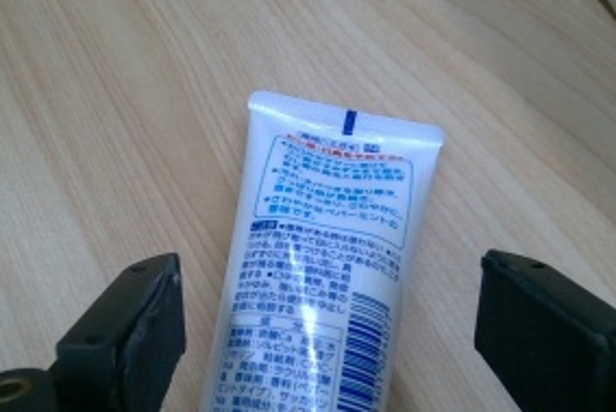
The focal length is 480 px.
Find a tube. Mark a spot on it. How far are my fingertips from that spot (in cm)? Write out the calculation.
Where the fingertips would meet: pixel (328, 276), depth ≈ 11.2 cm
Tube: pixel (318, 258), depth ≈ 11.5 cm
Forward = object depth − fingertip depth = 11.5 − 11.2 = 0.3 cm
Right of the fingertips ≈ -0.2 cm
Down from the fingertips ≈ -0.4 cm
Distance = √(forward² + right² + down²) = √(0.3² + (-0.2)² + (-0.4)²) = 0.5 cm
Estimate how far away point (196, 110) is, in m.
0.159
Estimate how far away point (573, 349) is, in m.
0.070
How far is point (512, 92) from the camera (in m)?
0.164
